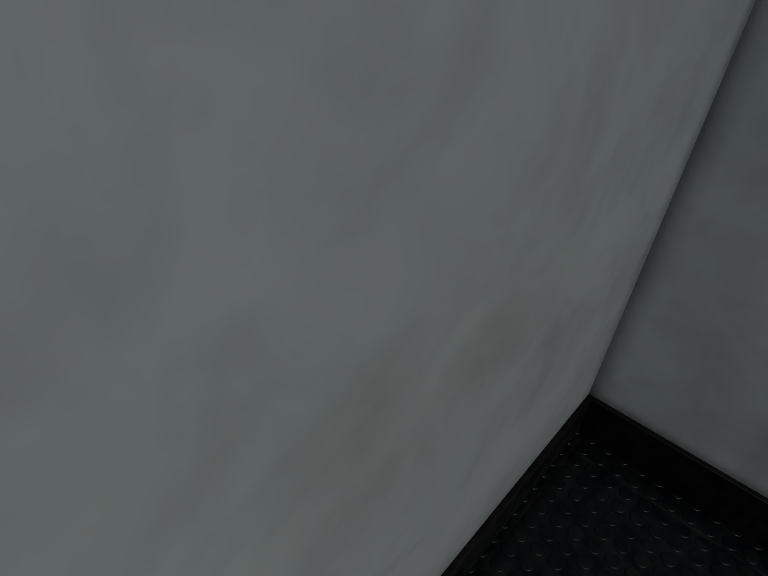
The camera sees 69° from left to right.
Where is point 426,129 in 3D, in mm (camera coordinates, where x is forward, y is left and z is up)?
(273, -21, 78)

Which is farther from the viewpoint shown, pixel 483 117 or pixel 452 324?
pixel 452 324

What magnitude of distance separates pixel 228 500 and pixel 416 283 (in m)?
0.160

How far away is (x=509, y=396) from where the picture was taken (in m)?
0.636

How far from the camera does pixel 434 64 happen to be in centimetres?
25.4

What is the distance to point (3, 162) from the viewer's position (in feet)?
0.460

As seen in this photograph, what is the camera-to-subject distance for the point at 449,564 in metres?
0.821

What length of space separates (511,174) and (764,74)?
1.754ft

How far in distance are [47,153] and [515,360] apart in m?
0.507

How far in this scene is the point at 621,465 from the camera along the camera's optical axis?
1.091m

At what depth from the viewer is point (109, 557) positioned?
24.0 centimetres

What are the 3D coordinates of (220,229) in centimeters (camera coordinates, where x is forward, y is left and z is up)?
(20.3, 6.0, 2.1)

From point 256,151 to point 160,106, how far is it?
0.041 m

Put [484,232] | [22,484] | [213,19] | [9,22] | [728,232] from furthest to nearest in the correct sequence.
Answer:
[728,232] > [484,232] > [22,484] > [213,19] > [9,22]

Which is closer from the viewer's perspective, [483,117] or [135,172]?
[135,172]

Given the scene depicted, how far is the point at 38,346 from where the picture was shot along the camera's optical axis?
170 millimetres

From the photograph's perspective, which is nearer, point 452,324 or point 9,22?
point 9,22

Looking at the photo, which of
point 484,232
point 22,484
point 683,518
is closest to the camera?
point 22,484

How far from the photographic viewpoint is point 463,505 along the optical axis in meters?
0.712

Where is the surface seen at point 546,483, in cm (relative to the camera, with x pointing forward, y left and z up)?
(105.1, -30.7, -37.0)

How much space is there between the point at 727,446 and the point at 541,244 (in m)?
0.716

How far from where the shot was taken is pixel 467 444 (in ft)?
1.947

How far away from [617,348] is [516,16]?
0.842m
